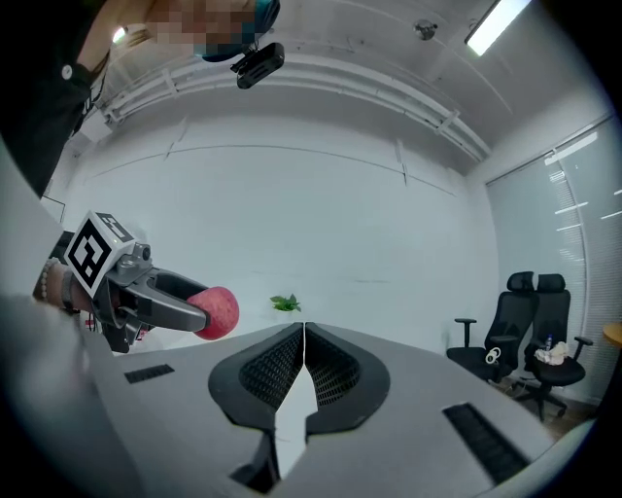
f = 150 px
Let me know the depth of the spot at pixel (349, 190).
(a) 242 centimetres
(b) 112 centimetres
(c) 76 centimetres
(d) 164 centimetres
b
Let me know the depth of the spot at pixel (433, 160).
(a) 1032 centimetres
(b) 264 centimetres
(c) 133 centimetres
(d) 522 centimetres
c
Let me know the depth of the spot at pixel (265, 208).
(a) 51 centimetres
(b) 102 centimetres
b
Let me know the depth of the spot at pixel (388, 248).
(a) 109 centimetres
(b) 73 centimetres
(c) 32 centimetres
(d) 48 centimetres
a
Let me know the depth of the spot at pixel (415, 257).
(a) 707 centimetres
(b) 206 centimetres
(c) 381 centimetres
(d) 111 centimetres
d
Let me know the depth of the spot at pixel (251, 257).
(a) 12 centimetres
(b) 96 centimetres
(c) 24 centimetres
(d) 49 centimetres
b
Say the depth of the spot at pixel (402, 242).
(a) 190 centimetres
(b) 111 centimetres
b
